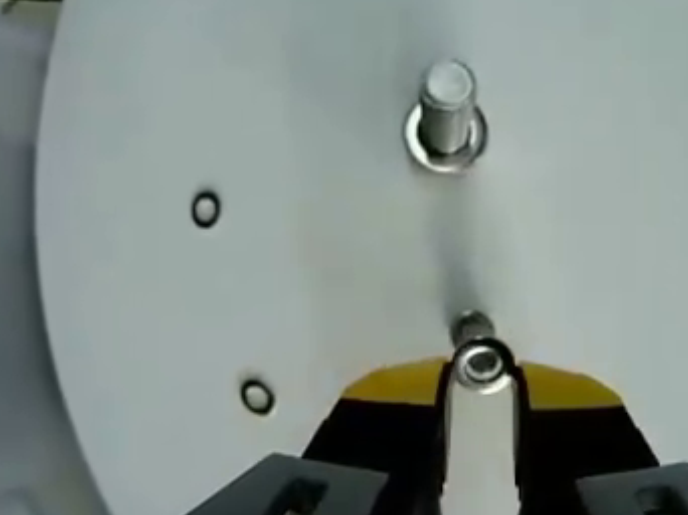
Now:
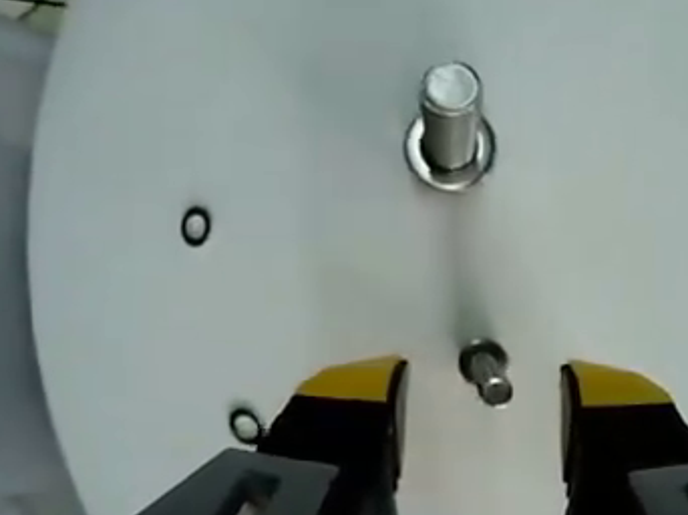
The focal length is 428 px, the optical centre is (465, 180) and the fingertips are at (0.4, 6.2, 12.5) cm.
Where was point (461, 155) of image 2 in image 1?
[456, 141]
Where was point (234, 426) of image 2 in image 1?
[245, 397]
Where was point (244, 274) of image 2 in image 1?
[251, 255]
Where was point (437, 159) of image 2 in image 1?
[433, 145]
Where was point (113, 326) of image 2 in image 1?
[125, 309]
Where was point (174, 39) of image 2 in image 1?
[173, 29]
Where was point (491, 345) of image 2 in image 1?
[480, 316]
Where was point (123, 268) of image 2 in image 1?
[134, 252]
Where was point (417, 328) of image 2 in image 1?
[411, 304]
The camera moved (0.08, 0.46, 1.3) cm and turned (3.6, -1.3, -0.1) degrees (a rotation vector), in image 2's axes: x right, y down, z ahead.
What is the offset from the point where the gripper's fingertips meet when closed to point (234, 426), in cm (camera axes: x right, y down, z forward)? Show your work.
In image 1: (245, 397)
Lens distortion: too large to triangulate
Depth ≈ 14.7 cm
Right of the camera ≈ -10.3 cm
Down from the camera ≈ 11.0 cm
From the fingertips = (right, down, depth) - fingertips = (-10.3, 11.0, 14.7) - (0.4, 6.2, 12.5) = (-10.7, 4.8, 2.2) cm
Between the fingers? no
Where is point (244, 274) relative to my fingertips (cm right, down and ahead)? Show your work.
In image 1: (251, 255)
Lens distortion: too large to triangulate
Depth ≈ 16.6 cm
Right of the camera ≈ -9.6 cm
Down from the camera ≈ 4.1 cm
From the fingertips = (right, down, depth) - fingertips = (-9.6, 4.1, 16.6) - (0.4, 6.2, 12.5) = (-10.0, -2.1, 4.1) cm
Between the fingers? no
